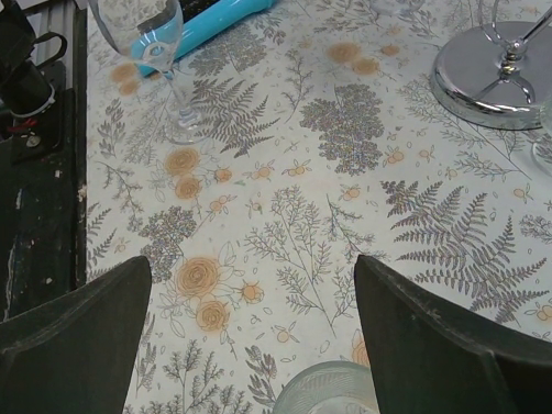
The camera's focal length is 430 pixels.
The floral cloth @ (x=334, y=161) right of the gripper? Yes or no? Answer: yes
What's the approach-axis offset to the floral cloth from the fingertips, in millimeters? Answer: 233 mm
